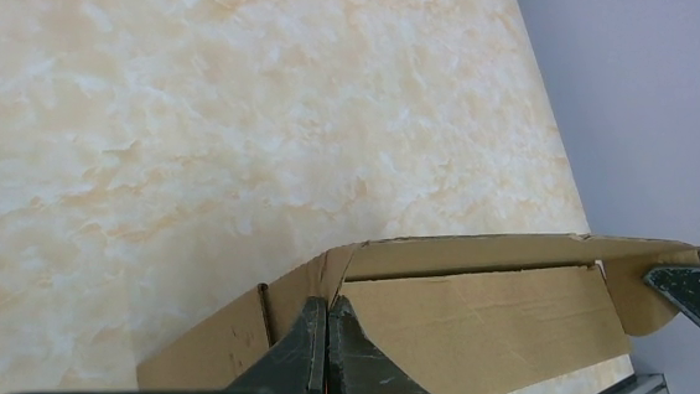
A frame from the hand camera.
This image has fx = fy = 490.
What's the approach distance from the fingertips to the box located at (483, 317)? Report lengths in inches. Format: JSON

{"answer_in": 1.8}

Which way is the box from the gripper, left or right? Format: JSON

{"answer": "right"}

